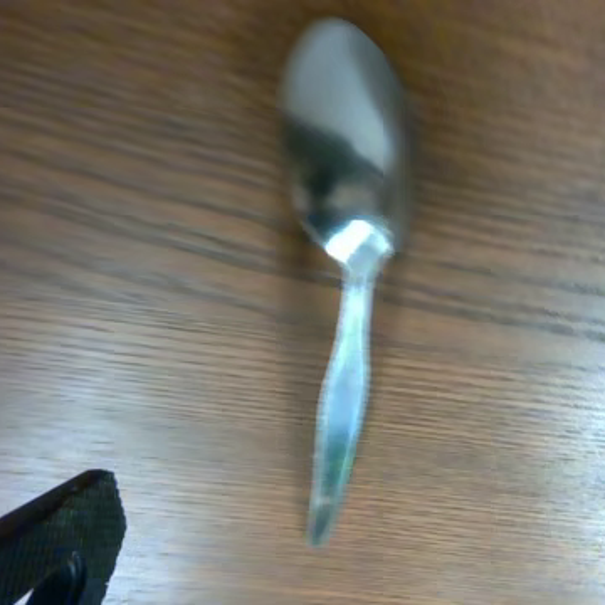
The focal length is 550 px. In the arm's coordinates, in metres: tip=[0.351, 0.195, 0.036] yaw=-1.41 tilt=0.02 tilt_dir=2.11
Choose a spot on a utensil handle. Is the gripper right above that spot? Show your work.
Utensil handle: pixel (343, 395)
Where the gripper would land: (384, 365)
Gap right in the picture ≈ -0.010 m
Gap up in the picture ≈ -0.008 m
Picture right, in the arm's axes = (cos(yaw), sin(yaw)) = (cos(-1.41), sin(-1.41)) = (0.160, -0.987)
Picture up, in the arm's axes = (-sin(yaw), cos(yaw)) = (0.987, 0.160)
Move = gap right × picture right + gap up × picture up = -0.010 × (0.160, -0.987) + (-0.008) × (0.987, 0.160) = (-0.009, 0.009) m
Goal = tip + move = (0.351, 0.195) + (-0.009, 0.009) = (0.342, 0.204) m
Distance to move = √((-0.009)² + 0.009²) = 0.013 m
Lined up (within 0.02 m)? 0.013 < 0.02, so yes
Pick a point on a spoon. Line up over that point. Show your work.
Spoon: pixel (343, 106)
Where the gripper would land: (384, 365)
Gap right in the picture ≈ -0.008 m
Gap up in the picture ≈ 0.061 m
Picture right, in the arm's axes = (cos(yaw), sin(yaw)) = (cos(-1.41), sin(-1.41)) = (0.160, -0.987)
Picture up, in the arm's axes = (-sin(yaw), cos(yaw)) = (0.987, 0.160)
Move = gap right × picture right + gap up × picture up = -0.008 × (0.160, -0.987) + 0.061 × (0.987, 0.160) = (0.059, 0.018) m
Goal = tip + move = (0.351, 0.195) + (0.059, 0.018) = (0.410, 0.213) m
Distance to move = √(0.059² + 0.018²) = 0.062 m
Lined up to begin with (within 0.02 m)? 0.062 ≥ 0.02, so no
